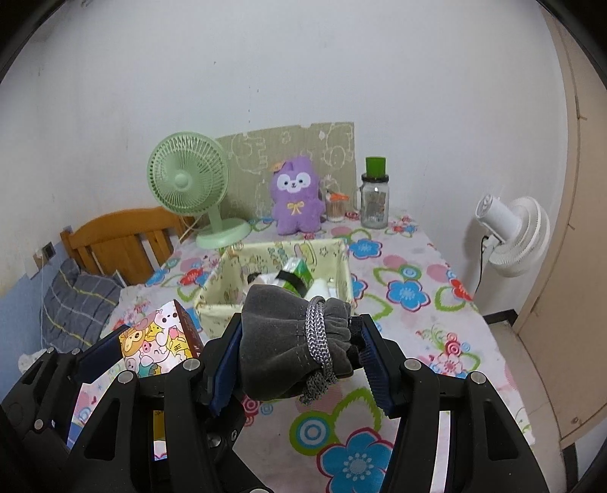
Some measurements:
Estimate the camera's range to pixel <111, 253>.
82 centimeters.
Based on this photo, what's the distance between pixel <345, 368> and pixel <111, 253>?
116 centimeters.
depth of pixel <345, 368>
9 centimeters.
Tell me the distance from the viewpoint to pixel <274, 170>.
63 centimeters.
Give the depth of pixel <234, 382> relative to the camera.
9 centimeters.
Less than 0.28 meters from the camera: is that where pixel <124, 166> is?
No.
